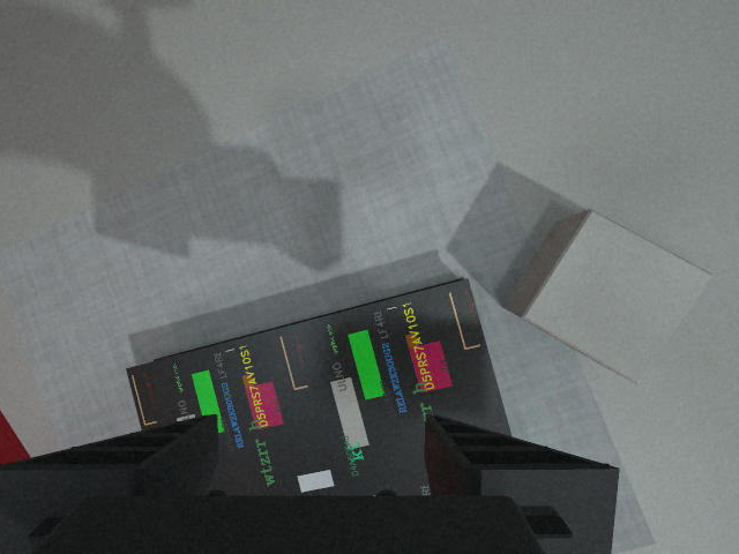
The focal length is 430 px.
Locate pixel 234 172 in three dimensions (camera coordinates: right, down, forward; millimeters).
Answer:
(-82, -63, 258)

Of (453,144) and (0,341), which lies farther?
(0,341)

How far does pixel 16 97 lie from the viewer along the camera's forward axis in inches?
10.95

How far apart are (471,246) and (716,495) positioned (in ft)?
0.581

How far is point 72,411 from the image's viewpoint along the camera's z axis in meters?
0.277

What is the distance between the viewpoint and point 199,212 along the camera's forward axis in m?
0.262

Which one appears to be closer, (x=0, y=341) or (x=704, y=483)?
(x=704, y=483)

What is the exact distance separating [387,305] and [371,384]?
4.2 cm

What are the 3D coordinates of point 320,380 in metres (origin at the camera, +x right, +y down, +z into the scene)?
(-0.026, 0.054, 0.227)

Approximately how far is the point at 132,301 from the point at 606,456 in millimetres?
289

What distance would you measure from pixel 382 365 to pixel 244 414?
0.266 feet

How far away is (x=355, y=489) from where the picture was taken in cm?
22.6

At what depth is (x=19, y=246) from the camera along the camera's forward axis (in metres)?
0.280

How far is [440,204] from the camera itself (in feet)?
0.796

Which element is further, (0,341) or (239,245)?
(0,341)

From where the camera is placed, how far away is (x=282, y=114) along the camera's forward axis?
0.254 metres

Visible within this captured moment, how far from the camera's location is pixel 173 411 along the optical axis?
0.784ft
